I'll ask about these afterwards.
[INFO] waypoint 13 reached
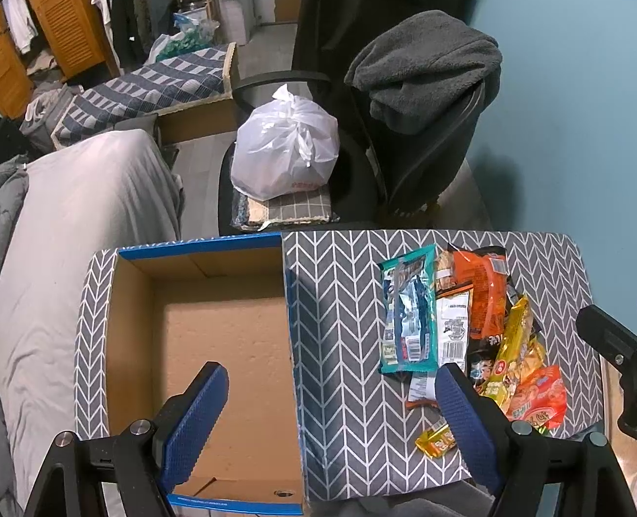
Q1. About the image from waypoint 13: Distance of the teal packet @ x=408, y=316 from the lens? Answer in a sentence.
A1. Measured from the camera, the teal packet @ x=408, y=316 is 0.333 m away.

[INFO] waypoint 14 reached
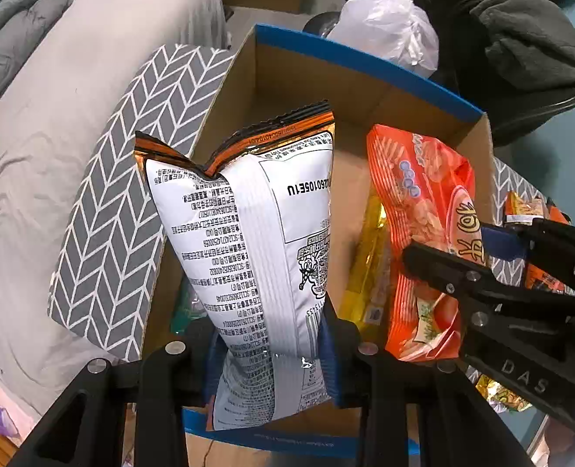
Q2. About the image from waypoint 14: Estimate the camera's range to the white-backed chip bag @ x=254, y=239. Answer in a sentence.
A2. The depth of the white-backed chip bag @ x=254, y=239 is 0.075 m.

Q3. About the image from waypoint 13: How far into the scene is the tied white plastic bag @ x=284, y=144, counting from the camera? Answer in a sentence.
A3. The z-distance from the camera to the tied white plastic bag @ x=284, y=144 is 0.599 m.

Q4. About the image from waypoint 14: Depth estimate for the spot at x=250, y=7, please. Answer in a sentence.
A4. The spot at x=250, y=7 has a depth from the camera of 1.028 m.

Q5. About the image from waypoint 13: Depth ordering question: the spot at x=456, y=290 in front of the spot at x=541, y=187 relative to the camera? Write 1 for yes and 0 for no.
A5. 1

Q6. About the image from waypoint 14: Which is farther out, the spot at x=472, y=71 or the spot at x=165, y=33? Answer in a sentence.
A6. From the camera's viewpoint, the farther of the spot at x=472, y=71 and the spot at x=165, y=33 is the spot at x=165, y=33.

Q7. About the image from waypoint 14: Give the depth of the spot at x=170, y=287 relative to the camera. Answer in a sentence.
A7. Looking through the camera, the spot at x=170, y=287 is about 0.158 m away.

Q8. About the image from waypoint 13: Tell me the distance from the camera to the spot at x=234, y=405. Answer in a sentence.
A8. Relative to the camera, the spot at x=234, y=405 sits at a depth of 0.340 m.

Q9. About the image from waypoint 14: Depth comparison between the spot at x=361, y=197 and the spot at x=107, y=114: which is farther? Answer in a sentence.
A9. Of the spot at x=361, y=197 and the spot at x=107, y=114, the more remote from the camera is the spot at x=107, y=114.

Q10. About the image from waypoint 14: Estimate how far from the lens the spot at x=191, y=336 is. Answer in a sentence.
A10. The camera is separated from the spot at x=191, y=336 by 0.082 m.

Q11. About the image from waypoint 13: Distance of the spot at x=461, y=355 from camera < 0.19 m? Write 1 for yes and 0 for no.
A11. 0

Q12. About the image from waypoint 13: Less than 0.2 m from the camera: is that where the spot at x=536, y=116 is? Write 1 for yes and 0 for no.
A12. 0

